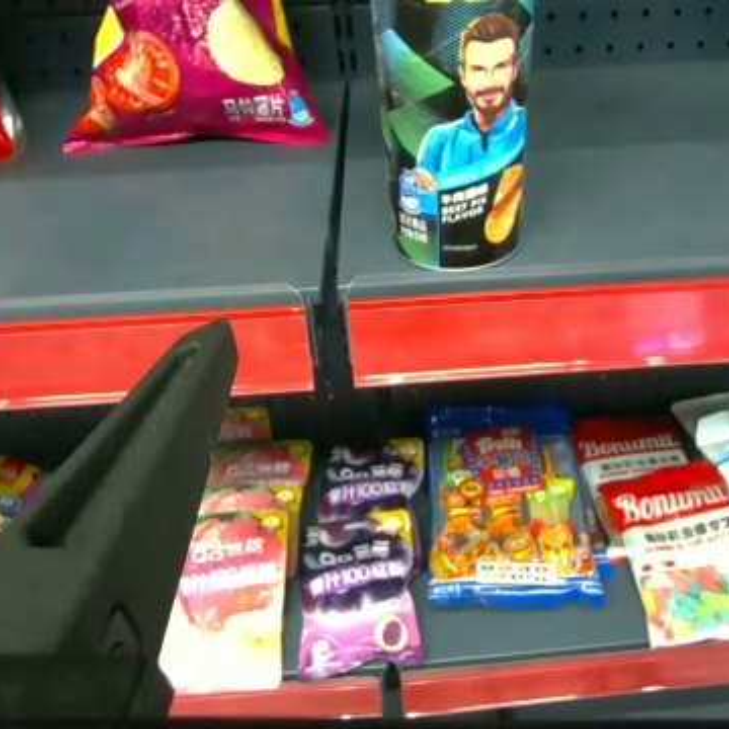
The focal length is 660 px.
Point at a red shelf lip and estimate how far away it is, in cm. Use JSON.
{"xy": [444, 337], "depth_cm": 30.1}
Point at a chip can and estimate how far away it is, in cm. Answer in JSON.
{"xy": [454, 43], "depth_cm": 24.1}
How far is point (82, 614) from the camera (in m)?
0.069
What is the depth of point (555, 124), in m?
0.441
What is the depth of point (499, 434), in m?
0.724
